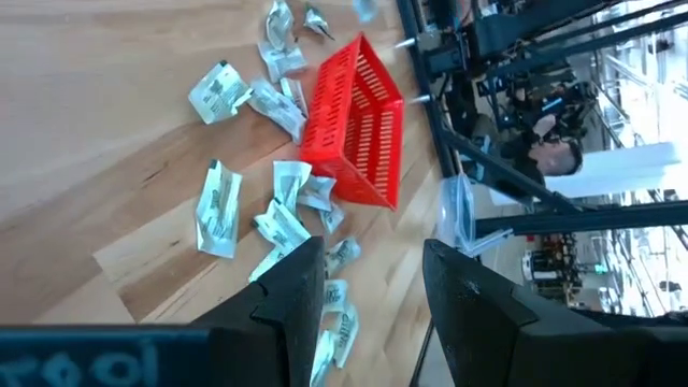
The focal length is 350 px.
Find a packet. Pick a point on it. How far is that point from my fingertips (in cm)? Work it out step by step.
Where the fingertips would meet: pixel (378, 257), depth ~ 11.0 cm
Packet: pixel (218, 203), depth ~ 23.6 cm
Ahead = object depth - fingertip depth = 23.6 - 11.0 = 12.6 cm
Right of the fingertips ~ -9.7 cm
Down from the fingertips ~ -1.4 cm
Total distance = sqrt(ahead**2 + right**2 + down**2) = sqrt(12.6**2 + (-9.7)**2 + (-1.4)**2) = 16.0 cm
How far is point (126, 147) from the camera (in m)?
0.192
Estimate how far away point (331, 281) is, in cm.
33.5
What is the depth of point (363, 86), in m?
0.399
